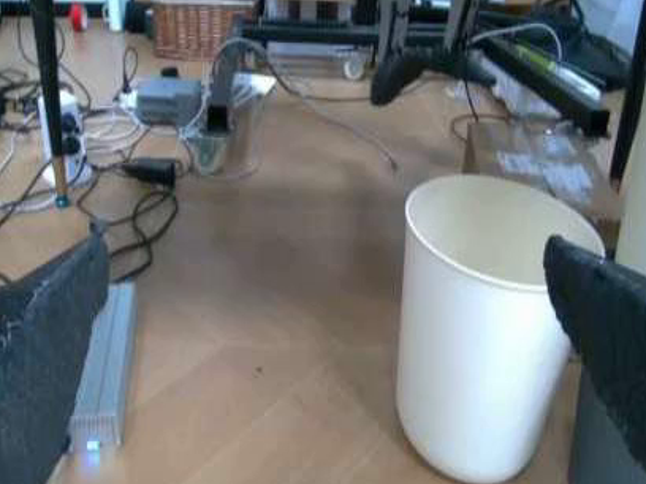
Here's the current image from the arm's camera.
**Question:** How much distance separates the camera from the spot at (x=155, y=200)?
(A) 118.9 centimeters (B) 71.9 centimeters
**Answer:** A

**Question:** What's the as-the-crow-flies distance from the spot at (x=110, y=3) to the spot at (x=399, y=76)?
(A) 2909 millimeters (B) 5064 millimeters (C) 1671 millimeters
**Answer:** C

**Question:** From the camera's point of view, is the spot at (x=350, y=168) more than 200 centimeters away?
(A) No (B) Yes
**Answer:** A

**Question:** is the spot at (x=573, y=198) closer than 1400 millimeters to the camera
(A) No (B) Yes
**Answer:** B

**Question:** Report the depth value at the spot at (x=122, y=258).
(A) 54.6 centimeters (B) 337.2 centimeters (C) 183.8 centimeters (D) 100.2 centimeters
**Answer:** D

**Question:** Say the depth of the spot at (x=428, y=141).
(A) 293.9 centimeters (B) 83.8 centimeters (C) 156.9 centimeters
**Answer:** C

